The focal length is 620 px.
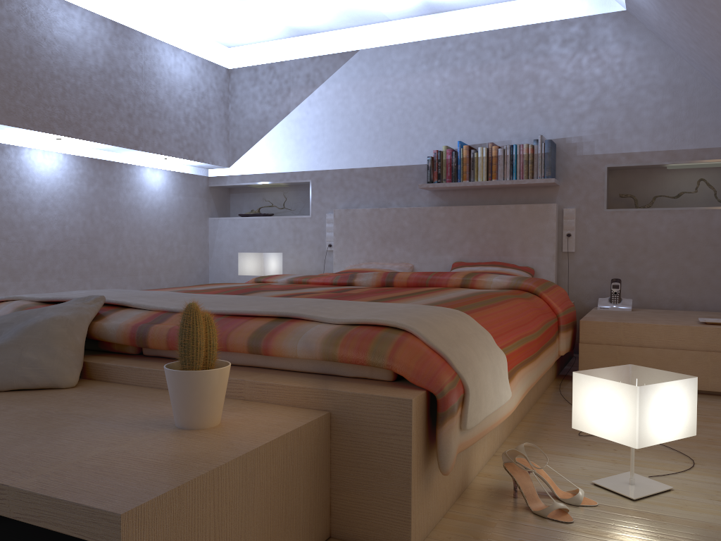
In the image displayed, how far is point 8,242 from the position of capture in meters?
3.76

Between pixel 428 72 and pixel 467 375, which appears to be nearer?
pixel 467 375

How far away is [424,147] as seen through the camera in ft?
14.9

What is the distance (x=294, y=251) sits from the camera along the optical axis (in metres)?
5.06

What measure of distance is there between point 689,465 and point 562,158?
254cm

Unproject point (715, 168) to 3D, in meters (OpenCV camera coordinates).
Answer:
(2.29, -0.66, 4.02)

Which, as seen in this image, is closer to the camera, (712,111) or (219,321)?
(219,321)

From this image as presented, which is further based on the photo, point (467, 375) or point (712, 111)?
point (712, 111)

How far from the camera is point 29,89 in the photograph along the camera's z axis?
11.9 ft

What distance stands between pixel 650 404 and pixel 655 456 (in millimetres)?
539

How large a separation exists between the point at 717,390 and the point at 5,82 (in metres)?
4.05

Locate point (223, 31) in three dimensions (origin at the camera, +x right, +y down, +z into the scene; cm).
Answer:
(-107, -186, 487)

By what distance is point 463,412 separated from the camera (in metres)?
1.55

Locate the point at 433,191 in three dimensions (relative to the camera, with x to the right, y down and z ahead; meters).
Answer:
(0.53, -0.58, 4.54)

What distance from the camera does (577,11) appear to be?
13.4 ft

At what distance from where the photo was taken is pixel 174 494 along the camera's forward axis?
1014 millimetres

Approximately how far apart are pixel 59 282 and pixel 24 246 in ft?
1.12

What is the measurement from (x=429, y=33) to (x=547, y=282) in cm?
219

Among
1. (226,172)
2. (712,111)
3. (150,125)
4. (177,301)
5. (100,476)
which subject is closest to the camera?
(100,476)

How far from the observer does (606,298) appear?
3.86 m

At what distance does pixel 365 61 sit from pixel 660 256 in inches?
99.0

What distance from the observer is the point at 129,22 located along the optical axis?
4295 mm

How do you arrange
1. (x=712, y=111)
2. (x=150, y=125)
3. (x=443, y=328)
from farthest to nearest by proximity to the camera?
(x=150, y=125) > (x=712, y=111) > (x=443, y=328)
